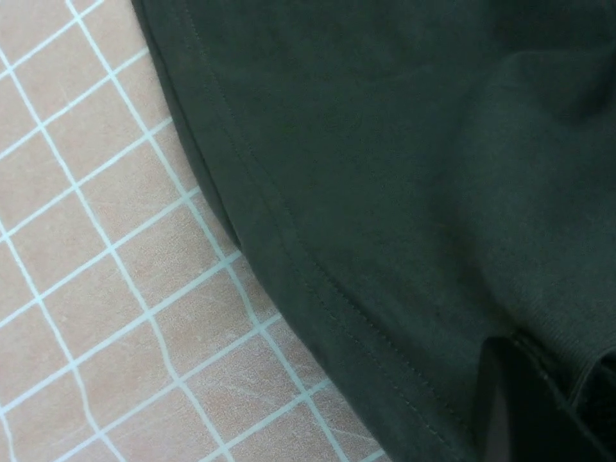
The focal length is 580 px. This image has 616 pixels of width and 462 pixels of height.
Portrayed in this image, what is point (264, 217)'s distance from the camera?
0.268 m

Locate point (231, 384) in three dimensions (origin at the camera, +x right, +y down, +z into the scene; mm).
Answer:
(-37, 76, 285)

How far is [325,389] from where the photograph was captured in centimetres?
27.6

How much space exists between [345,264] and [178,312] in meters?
0.098

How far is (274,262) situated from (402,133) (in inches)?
3.25

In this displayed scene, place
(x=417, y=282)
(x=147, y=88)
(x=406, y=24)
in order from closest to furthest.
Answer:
(x=417, y=282)
(x=406, y=24)
(x=147, y=88)

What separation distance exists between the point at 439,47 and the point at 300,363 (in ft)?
0.535

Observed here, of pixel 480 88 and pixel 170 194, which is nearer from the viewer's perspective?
pixel 480 88

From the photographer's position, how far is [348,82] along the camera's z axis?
280mm

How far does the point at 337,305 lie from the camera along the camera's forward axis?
0.796 feet

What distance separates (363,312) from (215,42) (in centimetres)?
15.9

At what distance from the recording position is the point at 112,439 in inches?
11.56

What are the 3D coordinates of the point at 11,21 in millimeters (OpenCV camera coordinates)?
(-165, -117, 327)

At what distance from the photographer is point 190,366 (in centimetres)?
28.9

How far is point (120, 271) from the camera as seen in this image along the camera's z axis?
302 mm

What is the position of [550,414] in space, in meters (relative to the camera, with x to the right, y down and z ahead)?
(0.037, 0.028, 0.087)

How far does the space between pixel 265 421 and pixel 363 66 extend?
0.583ft

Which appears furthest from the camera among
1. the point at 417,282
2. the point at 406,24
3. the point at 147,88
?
the point at 147,88

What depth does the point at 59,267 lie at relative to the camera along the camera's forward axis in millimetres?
308

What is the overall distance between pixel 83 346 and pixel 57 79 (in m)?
0.144

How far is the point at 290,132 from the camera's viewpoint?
28.1 cm

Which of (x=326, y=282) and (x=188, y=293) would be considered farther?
(x=188, y=293)

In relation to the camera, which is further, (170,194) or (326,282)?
(170,194)
